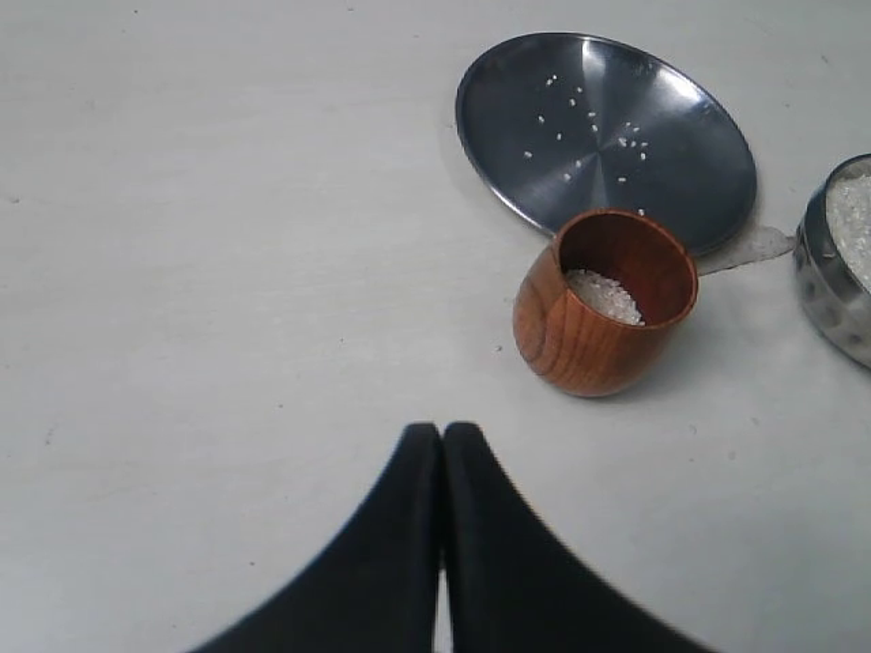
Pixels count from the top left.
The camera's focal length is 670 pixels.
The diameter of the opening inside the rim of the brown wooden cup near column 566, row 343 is 0.065 m.
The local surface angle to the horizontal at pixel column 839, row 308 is 81°.
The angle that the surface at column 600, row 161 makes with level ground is 6°.
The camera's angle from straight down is 32°.
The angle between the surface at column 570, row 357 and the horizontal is 87°.
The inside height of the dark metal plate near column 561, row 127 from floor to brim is 0.016 m.
